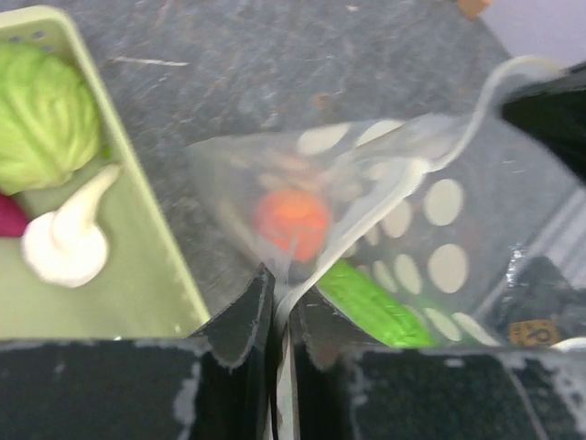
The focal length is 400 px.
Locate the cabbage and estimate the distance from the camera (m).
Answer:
(6, 115), 0.237 m

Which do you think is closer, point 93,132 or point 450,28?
point 93,132

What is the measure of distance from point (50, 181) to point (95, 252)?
60mm

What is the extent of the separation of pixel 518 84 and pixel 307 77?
25.0cm

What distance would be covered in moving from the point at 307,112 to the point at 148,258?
0.208 m

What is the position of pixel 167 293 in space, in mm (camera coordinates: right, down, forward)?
(-105, 61, 327)

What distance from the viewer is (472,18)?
0.490 meters

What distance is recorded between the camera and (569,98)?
0.164 metres

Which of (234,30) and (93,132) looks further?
(234,30)

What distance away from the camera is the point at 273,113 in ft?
1.277

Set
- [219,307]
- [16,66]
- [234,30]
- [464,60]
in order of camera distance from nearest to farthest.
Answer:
[16,66]
[219,307]
[234,30]
[464,60]

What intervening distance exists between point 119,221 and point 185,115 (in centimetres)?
11.4

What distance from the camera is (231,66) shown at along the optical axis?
38.6 cm

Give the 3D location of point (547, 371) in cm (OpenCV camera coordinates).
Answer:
(2.1, 1.2, 3.3)

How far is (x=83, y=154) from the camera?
11.08 inches

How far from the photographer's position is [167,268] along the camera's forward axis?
1.081 feet

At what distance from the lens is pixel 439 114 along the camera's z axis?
0.447 meters

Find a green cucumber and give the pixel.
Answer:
(369, 302)

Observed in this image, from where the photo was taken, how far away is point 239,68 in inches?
15.28

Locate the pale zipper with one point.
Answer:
(406, 174)
